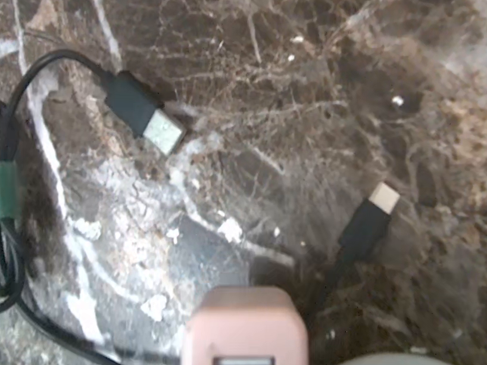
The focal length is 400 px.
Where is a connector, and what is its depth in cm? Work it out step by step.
Location: (131, 100)
Endpoints: (110, 78), (175, 147)
Span in pixels = sqrt((175 - 110)^2 + (147 - 78)^2) = 95 px
True span ≈ 3.7 cm
Depth = focal length * true span / span in pixels = 400 * 3.7 / 95 = 15.6 cm
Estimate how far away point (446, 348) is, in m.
0.123
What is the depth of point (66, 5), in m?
0.169
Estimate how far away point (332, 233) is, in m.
0.134
